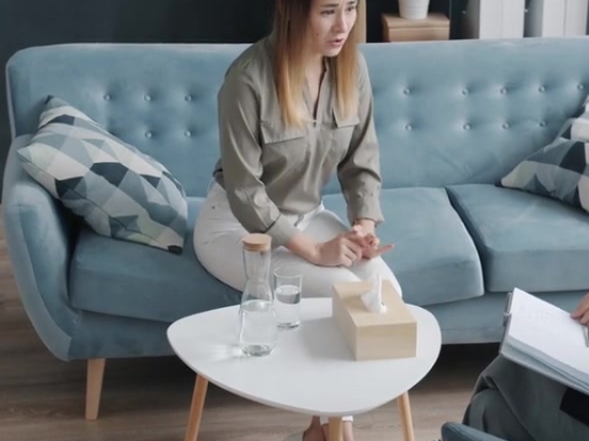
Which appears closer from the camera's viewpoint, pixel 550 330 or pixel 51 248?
pixel 550 330

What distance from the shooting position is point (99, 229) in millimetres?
3450

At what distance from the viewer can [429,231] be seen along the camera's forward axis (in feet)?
11.5

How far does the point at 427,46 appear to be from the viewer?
3.96m

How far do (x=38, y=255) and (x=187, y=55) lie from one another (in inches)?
33.4

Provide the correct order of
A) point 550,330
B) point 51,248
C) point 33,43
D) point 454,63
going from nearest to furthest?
point 550,330 → point 51,248 → point 454,63 → point 33,43

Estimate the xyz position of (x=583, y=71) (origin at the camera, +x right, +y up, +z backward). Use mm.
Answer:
(844, 436, -3948)

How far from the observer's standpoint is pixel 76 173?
3413mm

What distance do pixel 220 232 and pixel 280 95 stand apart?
0.37 metres

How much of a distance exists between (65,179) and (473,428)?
5.05 feet

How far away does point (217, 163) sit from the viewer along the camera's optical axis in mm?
3519

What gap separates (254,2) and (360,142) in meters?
1.60

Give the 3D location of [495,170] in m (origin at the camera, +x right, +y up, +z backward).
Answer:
(0.58, 0.14, -3.89)

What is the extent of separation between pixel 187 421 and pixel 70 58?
1075 millimetres

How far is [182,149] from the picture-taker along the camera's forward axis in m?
3.81

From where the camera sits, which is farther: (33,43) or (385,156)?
(33,43)

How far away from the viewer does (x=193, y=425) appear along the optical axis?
2997 millimetres

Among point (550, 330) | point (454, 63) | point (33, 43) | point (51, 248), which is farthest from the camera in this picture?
point (33, 43)

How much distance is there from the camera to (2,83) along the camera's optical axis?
4.82 meters

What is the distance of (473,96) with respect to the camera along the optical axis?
3930 millimetres

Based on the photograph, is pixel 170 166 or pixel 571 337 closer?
pixel 571 337

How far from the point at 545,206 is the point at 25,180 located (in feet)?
4.47

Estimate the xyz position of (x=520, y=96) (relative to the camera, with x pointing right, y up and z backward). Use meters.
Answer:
(0.65, 0.36, -3.92)
